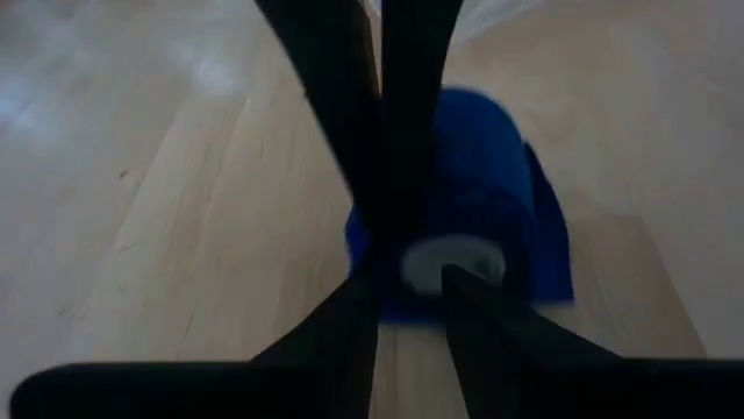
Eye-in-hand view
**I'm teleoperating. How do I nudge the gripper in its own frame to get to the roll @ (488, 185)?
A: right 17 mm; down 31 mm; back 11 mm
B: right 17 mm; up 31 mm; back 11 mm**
B

